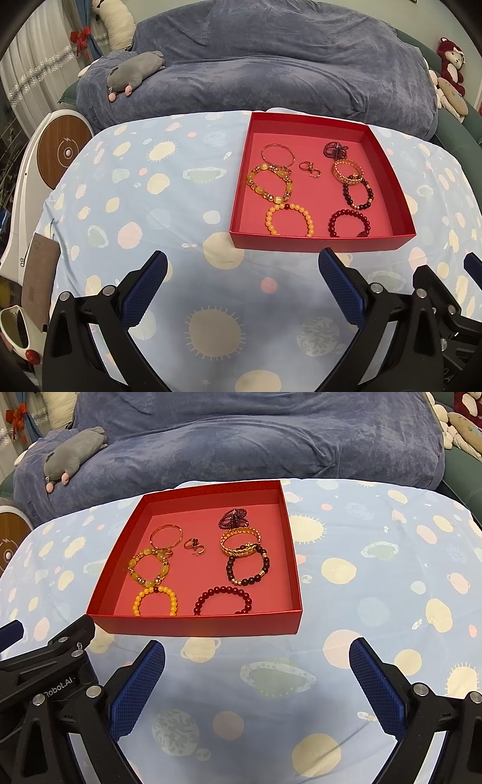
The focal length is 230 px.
The range from the camera to the red tray @ [197, 624] is 22 centimeters.
Of the small purple bead coil @ [234, 518] and pixel [211, 640], the more remote from the camera is the small purple bead coil @ [234, 518].
As for pixel [172, 759] and pixel [177, 642], the farther away is pixel [177, 642].
Comparing pixel [167, 404] with pixel [282, 760], the object at greater depth is pixel [167, 404].
Relative to the camera, pixel [316, 683] sits at a depth of 20 centimeters.
The red tray @ [197, 624] and pixel [282, 760] sit about 15 centimeters from each other.
In the real scene, the small purple bead coil @ [234, 518] and pixel [172, 759] are separated by 33 centimeters, point to point.
The distance from the camera to pixel [263, 728] is 19 centimeters.
